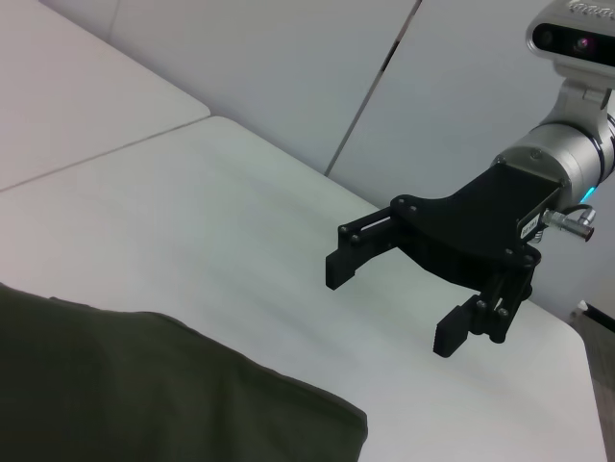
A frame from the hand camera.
| true distance the shirt at (145,386) to the pale wall at (289,58) (mm) | 529 |
| distance from camera to the pale wall at (289,58) (mm) | 789 |
| depth order the surface at (329,115) vs the shirt at (145,386) - farther | surface at (329,115) |
| depth to the surface at (217,391) (mm) | 414 |
| depth of the surface at (81,226) (mm) | 497 |
| more distant: the surface at (586,390) or the surface at (371,350) | surface at (586,390) |
| which farther the surface at (487,72) or the surface at (288,419) | surface at (487,72) |
